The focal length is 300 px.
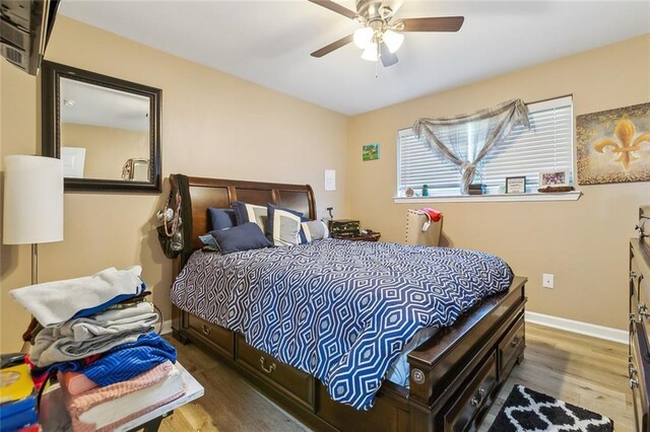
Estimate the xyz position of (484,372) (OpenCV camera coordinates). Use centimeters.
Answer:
(82, 80, 151)

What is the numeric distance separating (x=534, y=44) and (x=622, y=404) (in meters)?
2.76

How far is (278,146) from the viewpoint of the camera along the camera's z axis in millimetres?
3682

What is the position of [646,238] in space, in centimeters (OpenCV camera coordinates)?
(166, 12, 153)

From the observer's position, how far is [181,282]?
2.39 m

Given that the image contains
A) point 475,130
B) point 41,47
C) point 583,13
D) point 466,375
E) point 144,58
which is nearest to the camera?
point 41,47

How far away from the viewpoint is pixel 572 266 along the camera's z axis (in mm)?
2797

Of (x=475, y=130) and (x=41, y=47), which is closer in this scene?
(x=41, y=47)

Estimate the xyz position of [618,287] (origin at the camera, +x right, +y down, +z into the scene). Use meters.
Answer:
(2.56, 0.63, 2.58)

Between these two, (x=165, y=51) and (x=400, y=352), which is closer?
(x=400, y=352)

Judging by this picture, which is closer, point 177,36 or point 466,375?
point 466,375

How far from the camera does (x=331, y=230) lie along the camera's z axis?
3.84m

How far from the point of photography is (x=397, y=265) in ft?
5.70

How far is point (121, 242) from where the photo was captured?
2.48 m

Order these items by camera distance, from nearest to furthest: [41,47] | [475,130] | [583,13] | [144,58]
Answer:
[41,47], [583,13], [144,58], [475,130]

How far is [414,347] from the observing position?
1186mm

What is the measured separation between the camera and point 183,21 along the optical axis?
230 centimetres

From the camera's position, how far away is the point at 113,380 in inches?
30.9

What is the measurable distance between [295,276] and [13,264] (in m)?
1.93

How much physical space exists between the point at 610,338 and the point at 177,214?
12.9 feet

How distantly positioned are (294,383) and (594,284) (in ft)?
9.42

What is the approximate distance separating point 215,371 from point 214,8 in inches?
102

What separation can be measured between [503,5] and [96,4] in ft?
9.50
